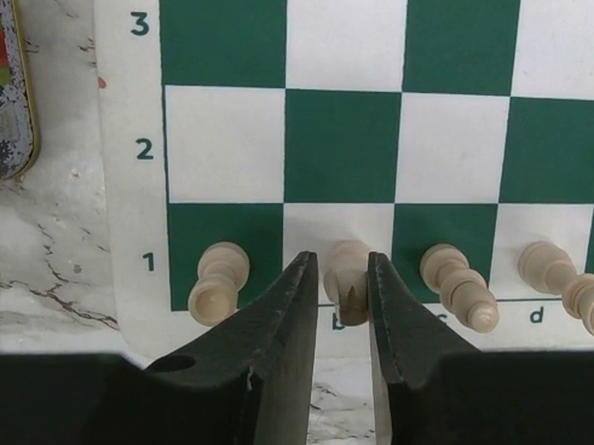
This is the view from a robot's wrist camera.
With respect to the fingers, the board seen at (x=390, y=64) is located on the right.
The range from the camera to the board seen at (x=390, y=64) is 7 inches.
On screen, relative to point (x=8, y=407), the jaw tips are higher.
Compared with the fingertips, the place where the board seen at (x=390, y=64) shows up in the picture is higher.
